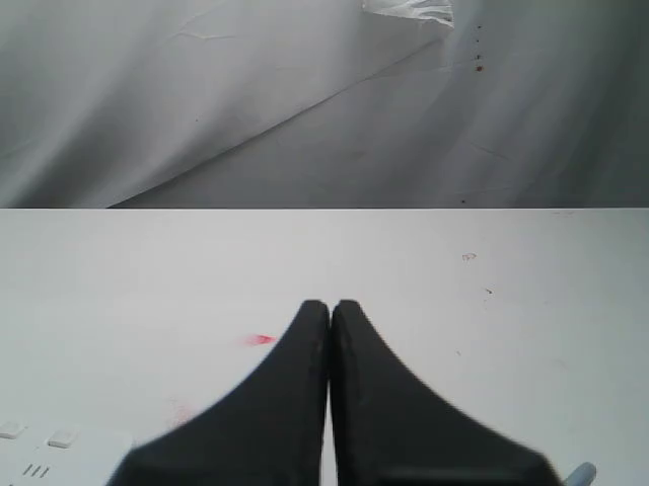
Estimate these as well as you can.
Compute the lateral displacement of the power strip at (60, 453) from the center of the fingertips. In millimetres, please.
It comes to 160 mm left.
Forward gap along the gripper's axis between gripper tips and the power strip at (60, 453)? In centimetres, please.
14 cm more.
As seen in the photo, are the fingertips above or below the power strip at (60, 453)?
In the photo, the fingertips are above the power strip at (60, 453).
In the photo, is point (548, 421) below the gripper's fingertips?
Yes.
